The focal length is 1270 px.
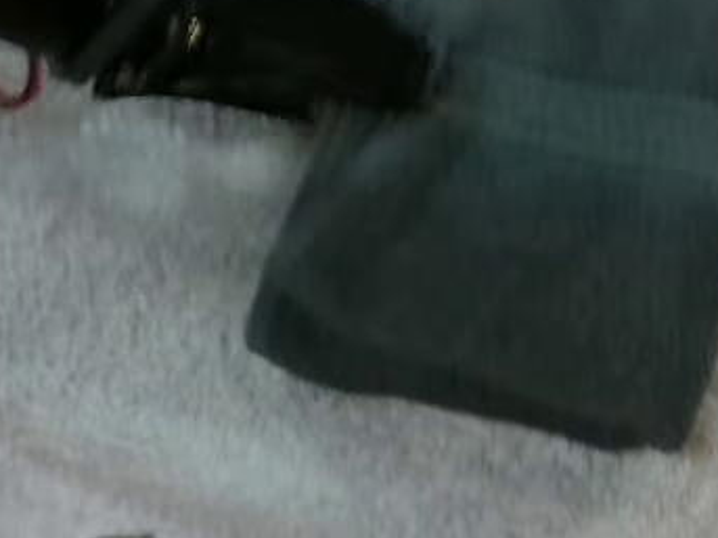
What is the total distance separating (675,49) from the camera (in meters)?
0.41

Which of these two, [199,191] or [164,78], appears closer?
[164,78]

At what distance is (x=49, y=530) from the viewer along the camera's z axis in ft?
1.43

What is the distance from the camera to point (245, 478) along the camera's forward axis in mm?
417

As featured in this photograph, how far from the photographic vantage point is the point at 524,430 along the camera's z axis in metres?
0.39

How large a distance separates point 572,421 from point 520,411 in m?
0.02

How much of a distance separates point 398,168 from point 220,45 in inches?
3.65

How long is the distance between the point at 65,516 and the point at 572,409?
17.5 centimetres

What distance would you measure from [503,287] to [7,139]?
210 millimetres

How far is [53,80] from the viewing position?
50.3 cm

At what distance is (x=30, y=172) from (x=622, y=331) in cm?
23.4

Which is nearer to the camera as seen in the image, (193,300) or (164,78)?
(164,78)

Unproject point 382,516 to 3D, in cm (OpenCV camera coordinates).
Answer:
(0.7, 7.7, 39.7)

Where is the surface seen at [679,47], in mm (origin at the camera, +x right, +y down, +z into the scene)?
(104, -72, 411)

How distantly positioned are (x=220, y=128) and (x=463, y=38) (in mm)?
95

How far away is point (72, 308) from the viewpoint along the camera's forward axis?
0.46 meters

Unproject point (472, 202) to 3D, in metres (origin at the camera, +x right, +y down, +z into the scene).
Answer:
(0.037, -0.022, 0.416)

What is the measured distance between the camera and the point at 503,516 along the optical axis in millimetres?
384

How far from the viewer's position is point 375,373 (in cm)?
41.3

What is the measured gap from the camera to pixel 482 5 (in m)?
0.44
